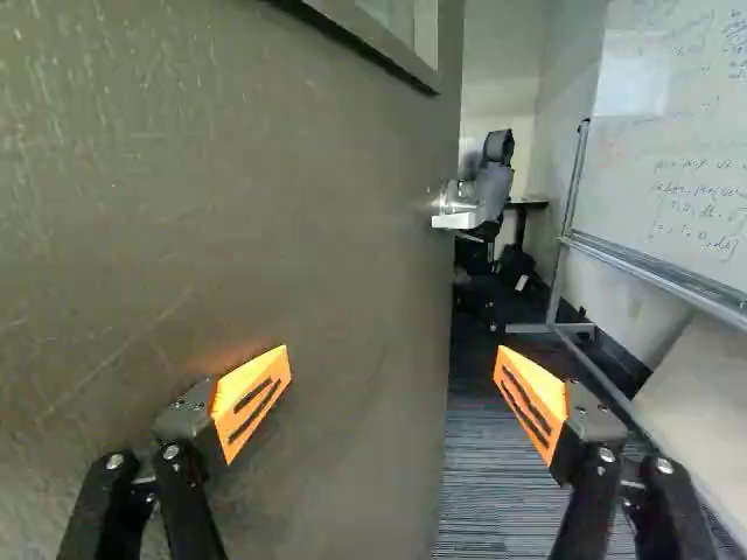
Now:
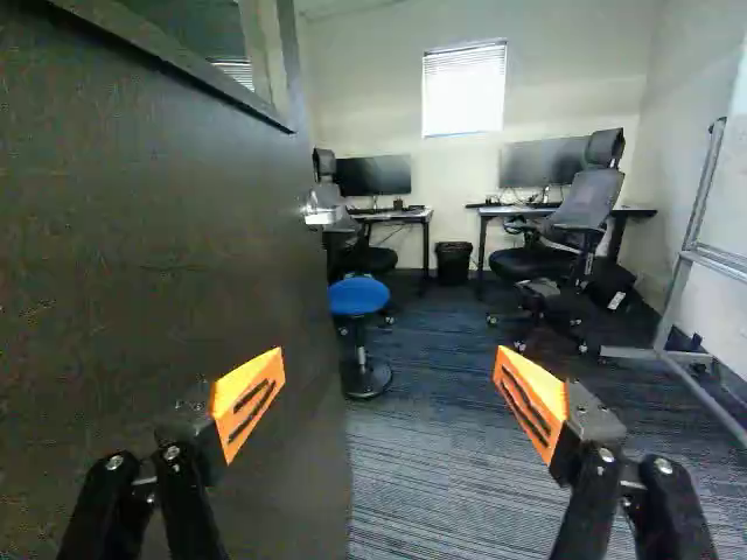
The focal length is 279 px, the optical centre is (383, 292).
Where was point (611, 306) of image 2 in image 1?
[517, 288]
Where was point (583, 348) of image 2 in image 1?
[492, 327]
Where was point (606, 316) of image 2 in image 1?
[512, 297]
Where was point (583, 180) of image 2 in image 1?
[484, 176]
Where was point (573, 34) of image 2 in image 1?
[475, 37]
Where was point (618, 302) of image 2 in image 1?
[522, 284]
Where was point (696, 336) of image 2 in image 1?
[581, 309]
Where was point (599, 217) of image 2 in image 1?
[497, 210]
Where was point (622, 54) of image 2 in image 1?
[518, 58]
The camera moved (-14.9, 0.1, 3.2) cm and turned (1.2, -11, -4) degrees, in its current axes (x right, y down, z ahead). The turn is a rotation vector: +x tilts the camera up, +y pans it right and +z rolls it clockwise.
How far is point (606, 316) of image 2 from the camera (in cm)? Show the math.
In image 1: (512, 297)
Lens distortion: small
Corrected for the turn = (512, 297) rotated by (-1.2, 11, 4) degrees = (583, 316)
Disparity in x = 583 - 606 = -23 px
Pixels from centre = 583 - 383 = 200 px
Depth = (focal length · move right - pixels from centre · move ahead) / disparity = (279 · (-14.9) - 200 · 3.2) / (-23) = (-4157.1 - 640) / (-23) = -4797.1 / (-23) = 208.6 cm
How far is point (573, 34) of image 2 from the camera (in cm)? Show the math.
In image 1: (475, 37)
Lens distortion: too large to triangulate
Depth ≈ 214.2 cm
